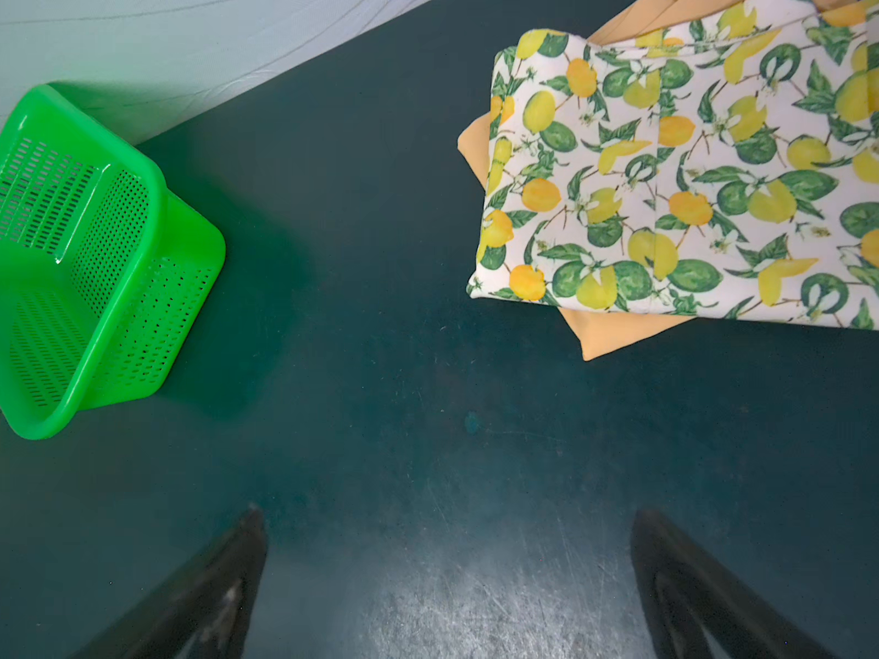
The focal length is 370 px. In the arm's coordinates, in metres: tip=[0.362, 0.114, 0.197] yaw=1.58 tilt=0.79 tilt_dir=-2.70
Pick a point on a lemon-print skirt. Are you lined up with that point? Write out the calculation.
Lemon-print skirt: pixel (704, 172)
Going straight down, the gripper lands at: (542, 456)
Error right in the image ≈ 0.109 m
Error up in the image ≈ 0.157 m
Image right, in the arm's axes = (cos(yaw), sin(yaw)) = (cos(1.58), sin(1.58)) = (-0.009, 1.000)
Image up, in the arm's axes = (-sin(yaw), cos(yaw)) = (-1.000, -0.009)
Move = error right · image right + error up · image up = 0.109 · (-0.009, 1.000) + 0.157 · (-1.000, -0.009) = (-0.158, 0.108) m
New position = tip + move = (0.362, 0.114) + (-0.158, 0.108) = (0.204, 0.222) m
Distance to move = √((-0.158)² + 0.108²) = 0.191 m
Lined up (within 0.02 m)? 0.191 ≥ 0.02, so no
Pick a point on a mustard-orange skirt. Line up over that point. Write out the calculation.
Mustard-orange skirt: pixel (618, 336)
Going straight down, the gripper lands at: (542, 456)
Error right in the image ≈ 0.056 m
Error up in the image ≈ 0.072 m
Image right, in the arm's axes = (cos(yaw), sin(yaw)) = (cos(1.58), sin(1.58)) = (-0.009, 1.000)
Image up, in the arm's axes = (-sin(yaw), cos(yaw)) = (-1.000, -0.009)
Move = error right · image right + error up · image up = 0.056 · (-0.009, 1.000) + 0.072 · (-1.000, -0.009) = (-0.073, 0.055) m
New position = tip + move = (0.362, 0.114) + (-0.073, 0.055) = (0.289, 0.169) m
Distance to move = √((-0.073)² + 0.055²) = 0.091 m
Lined up before moving (within 0.02 m)? 0.091 ≥ 0.02, so no
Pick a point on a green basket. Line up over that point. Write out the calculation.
Green basket: pixel (179, 295)
Going straight down, the gripper lands at: (542, 456)
Error right in the image ≈ -0.347 m
Error up in the image ≈ 0.142 m
Image right, in the arm's axes = (cos(yaw), sin(yaw)) = (cos(1.58), sin(1.58)) = (-0.009, 1.000)
Image up, in the arm's axes = (-sin(yaw), cos(yaw)) = (-1.000, -0.009)
Move = error right · image right + error up · image up = -0.347 · (-0.009, 1.000) + 0.142 · (-1.000, -0.009) = (-0.139, -0.348) m
New position = tip + move = (0.362, 0.114) + (-0.139, -0.348) = (0.223, -0.234) m
Distance to move = √((-0.139)² + (-0.348)²) = 0.375 m
Lined up before moving (within 0.02 m)? 0.375 ≥ 0.02, so no
